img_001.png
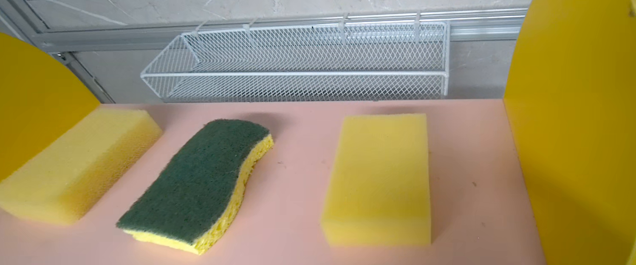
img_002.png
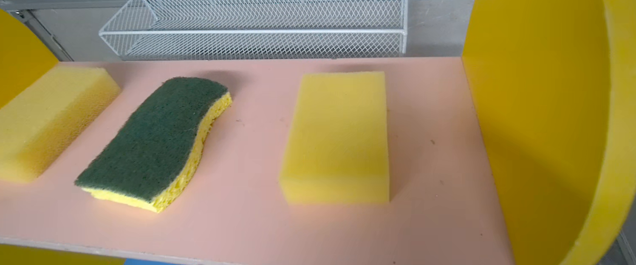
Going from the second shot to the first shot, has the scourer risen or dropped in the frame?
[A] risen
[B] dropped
B
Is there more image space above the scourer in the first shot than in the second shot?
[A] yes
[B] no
A
